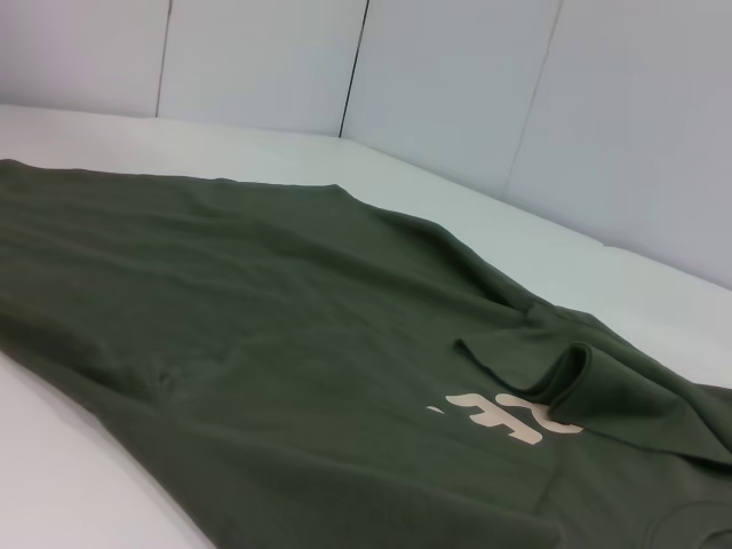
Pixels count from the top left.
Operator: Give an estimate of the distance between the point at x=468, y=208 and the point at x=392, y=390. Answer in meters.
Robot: 0.627 meters
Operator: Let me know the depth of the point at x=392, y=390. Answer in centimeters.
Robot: 40.6 centimeters
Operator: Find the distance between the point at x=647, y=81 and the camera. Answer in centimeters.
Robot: 95.1 centimeters
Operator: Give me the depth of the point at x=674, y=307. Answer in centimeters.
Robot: 74.0 centimeters
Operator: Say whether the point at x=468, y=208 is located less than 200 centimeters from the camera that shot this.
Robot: yes
